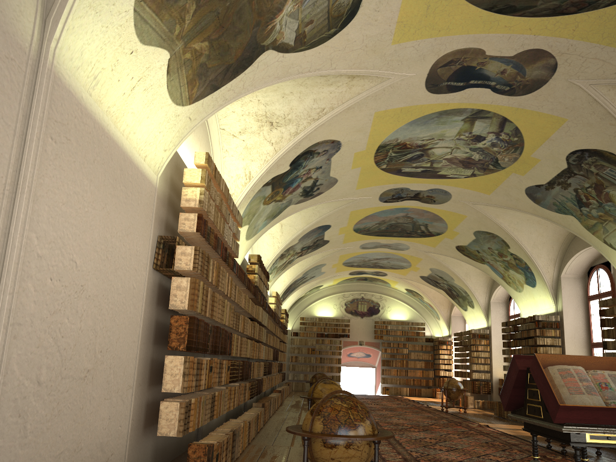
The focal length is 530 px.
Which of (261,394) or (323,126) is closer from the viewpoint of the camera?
(323,126)

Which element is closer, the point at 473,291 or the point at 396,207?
the point at 396,207

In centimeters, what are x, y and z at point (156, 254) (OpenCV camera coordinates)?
(-221, 18, 778)

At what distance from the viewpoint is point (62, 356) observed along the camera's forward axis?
4.84 m

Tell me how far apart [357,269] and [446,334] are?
8.32 metres

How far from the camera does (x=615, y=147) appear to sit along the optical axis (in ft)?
38.9

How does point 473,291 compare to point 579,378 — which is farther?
point 473,291

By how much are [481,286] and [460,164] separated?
1331 centimetres

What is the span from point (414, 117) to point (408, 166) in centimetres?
326

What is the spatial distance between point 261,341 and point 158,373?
9.97 m

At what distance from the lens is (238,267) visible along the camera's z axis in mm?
11660

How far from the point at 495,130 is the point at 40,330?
1136 centimetres

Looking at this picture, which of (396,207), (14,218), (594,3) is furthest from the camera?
(396,207)

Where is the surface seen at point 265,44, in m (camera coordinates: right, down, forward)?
(-0.61, -2.84, 7.66)

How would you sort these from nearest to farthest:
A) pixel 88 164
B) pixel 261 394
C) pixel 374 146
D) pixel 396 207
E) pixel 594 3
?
pixel 88 164, pixel 594 3, pixel 374 146, pixel 396 207, pixel 261 394

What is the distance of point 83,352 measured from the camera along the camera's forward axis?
5298mm

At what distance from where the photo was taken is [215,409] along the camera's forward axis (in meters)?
9.62

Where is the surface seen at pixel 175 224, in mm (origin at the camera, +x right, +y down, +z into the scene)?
(-2192, -291, 8813)

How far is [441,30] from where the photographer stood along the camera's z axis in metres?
9.11

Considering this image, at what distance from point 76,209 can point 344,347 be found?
107ft

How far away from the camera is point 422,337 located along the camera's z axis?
120 ft

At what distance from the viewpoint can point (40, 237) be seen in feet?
14.3

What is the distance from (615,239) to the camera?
1459 cm
